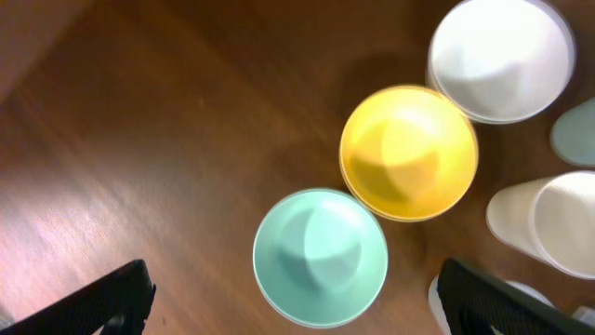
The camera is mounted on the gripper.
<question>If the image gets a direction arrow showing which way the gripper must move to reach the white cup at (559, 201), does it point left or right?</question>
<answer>right</answer>
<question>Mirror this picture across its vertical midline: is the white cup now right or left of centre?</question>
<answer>left</answer>
